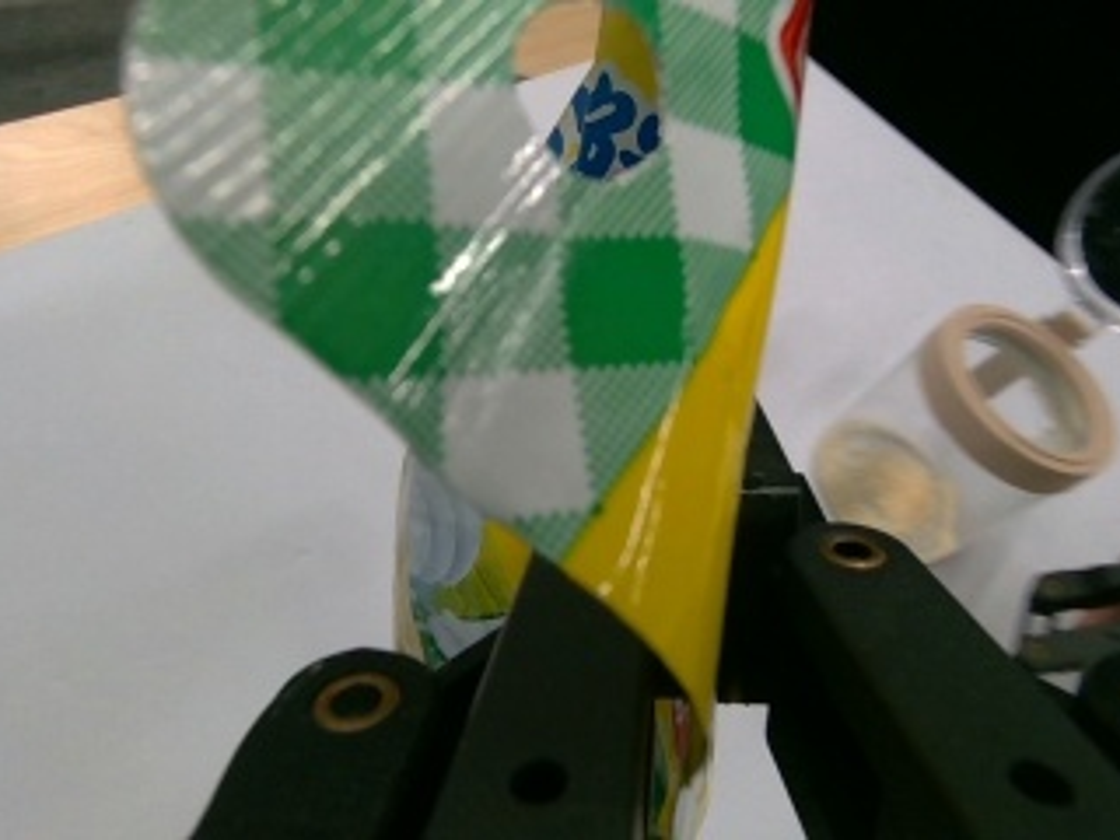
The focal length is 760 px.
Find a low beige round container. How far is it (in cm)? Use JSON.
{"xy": [978, 432], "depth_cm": 27.5}
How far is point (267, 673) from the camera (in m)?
0.233
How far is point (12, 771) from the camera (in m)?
0.199
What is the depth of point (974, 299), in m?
0.477
